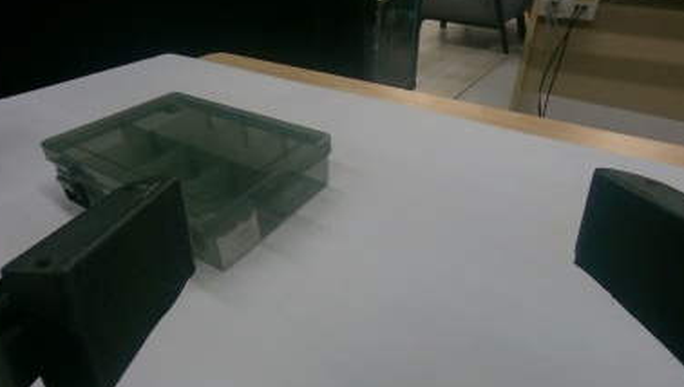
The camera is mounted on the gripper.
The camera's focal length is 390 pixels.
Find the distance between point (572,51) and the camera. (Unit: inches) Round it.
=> 53in.
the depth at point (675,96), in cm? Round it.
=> 122cm.
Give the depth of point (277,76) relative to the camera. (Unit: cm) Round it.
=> 64cm.
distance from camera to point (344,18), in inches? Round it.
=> 60in.
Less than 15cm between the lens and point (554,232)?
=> Nope.
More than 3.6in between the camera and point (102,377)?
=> Nope.
